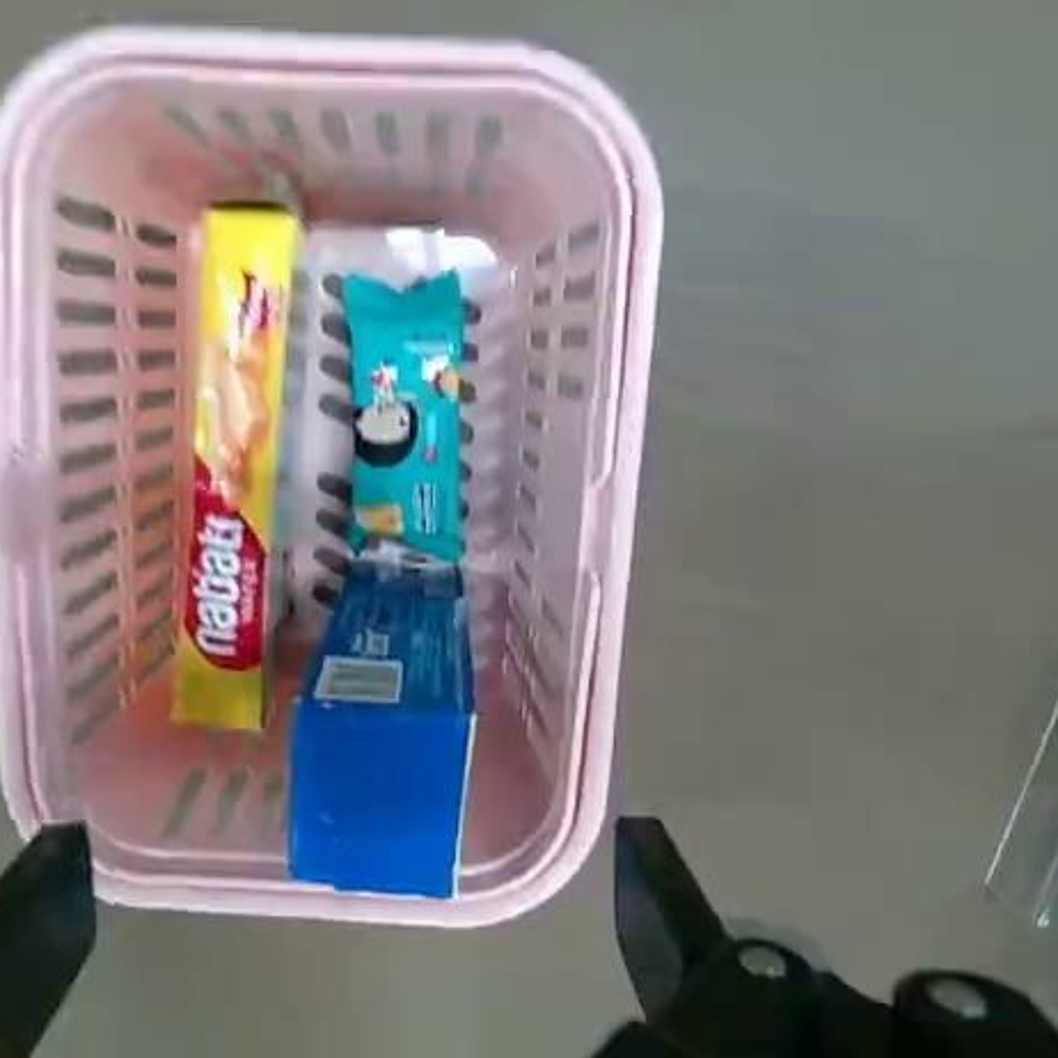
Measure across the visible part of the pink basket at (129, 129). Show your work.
Real span ≈ 26.9 cm
Opposite edges: (286, 915), (327, 37)
Span in pixels = √((327 − 286)² + (915 − 37)²) = 879 px
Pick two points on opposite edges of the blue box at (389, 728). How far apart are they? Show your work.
Real span ≈ 5.3 cm
Opposite edges: (293, 720), (473, 735)
Span in pixels = √((473 − 293)² + (735 − 720)²) = 181 px
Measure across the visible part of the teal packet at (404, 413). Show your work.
Real span ≈ 10.9 cm
Opposite edges: (404, 291), (404, 543)
Span in pixels = 543 − 291 = 252 px
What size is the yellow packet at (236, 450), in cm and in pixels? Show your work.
Real span ≈ 19.5 cm
Opposite edges: (218, 724), (253, 207)
Span in pixels = √((253 − 218)² + (724 − 207)²) = 518 px
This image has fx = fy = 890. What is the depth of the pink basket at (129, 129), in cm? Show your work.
Distance = focal length × real span ÷ span in pixels = 890 × 26.9 ÷ 879 = 27.2 cm
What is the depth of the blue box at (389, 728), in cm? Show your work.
Distance = focal length × real span ÷ span in pixels = 890 × 5.3 ÷ 181 = 26.1 cm
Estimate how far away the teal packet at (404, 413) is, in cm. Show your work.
Distance = focal length × real span ÷ span in pixels = 890 × 10.9 ÷ 252 = 38.5 cm
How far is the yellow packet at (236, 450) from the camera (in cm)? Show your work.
Distance = focal length × real span ÷ span in pixels = 890 × 19.5 ÷ 518 = 33.5 cm
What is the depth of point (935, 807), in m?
0.445
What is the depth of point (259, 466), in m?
0.324
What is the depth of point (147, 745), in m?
0.355
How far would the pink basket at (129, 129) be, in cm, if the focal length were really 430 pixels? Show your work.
Distance = focal length × real span ÷ span in pixels = 430 × 26.9 ÷ 879 = 13.2 cm
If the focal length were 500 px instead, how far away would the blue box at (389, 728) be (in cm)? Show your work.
Distance = focal length × real span ÷ span in pixels = 500 × 5.3 ÷ 181 = 14.6 cm
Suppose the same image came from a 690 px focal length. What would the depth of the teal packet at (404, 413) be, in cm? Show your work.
Distance = focal length × real span ÷ span in pixels = 690 × 10.9 ÷ 252 = 29.8 cm
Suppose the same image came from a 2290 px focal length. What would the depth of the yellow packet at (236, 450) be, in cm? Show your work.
Distance = focal length × real span ÷ span in pixels = 2290 × 19.5 ÷ 518 = 86.2 cm
